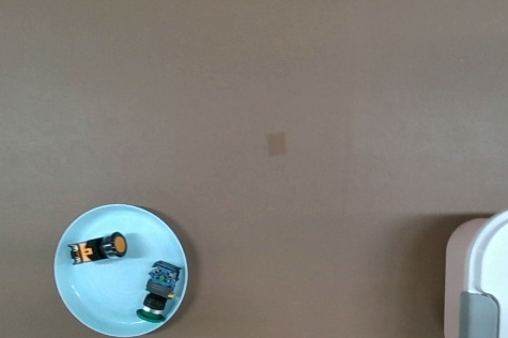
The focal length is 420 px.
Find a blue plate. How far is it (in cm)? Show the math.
Location: (104, 293)
Edge pixels: (55, 270), (187, 270)
Size in pixels = 187 − 55 = 132 px
Physical size ≈ 18.7 cm
Depth = focal length × physical size / size in pixels = 420 × 18.7 / 132 = 59.5 cm
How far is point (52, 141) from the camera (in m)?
0.572
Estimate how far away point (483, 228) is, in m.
0.416
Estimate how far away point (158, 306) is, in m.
0.557
